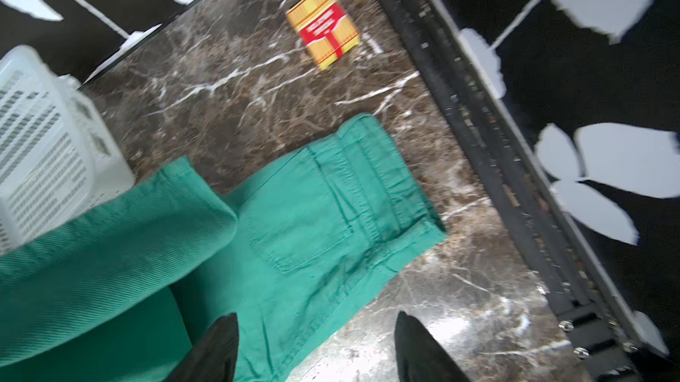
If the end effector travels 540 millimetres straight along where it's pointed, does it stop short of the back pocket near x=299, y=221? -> no
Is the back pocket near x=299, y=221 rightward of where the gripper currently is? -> no
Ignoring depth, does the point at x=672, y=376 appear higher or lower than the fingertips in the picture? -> lower
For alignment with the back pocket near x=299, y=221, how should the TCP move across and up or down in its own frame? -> 22 millimetres left and 125 millimetres down
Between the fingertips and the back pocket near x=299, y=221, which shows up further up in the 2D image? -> the back pocket near x=299, y=221
